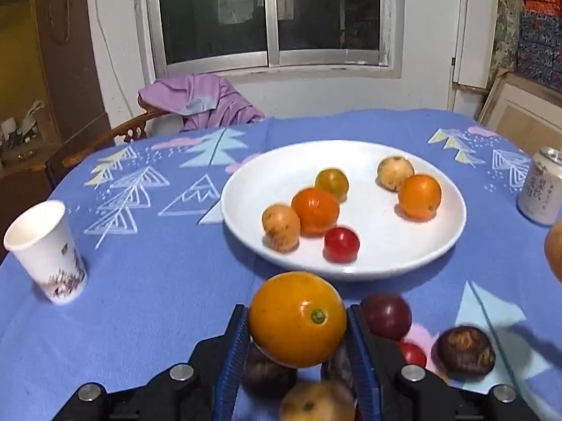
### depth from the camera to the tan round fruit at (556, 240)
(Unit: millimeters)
Depth: 125 millimeters.

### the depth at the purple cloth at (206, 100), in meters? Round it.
0.98 meters or so.

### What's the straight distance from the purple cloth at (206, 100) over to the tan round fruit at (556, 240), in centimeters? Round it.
roughly 107 centimeters

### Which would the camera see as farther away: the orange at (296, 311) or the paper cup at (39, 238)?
That's the paper cup.

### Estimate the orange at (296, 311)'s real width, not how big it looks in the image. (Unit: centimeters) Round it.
4 centimeters, roughly.

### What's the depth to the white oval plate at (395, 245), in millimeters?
Somewhere near 291 millimeters.

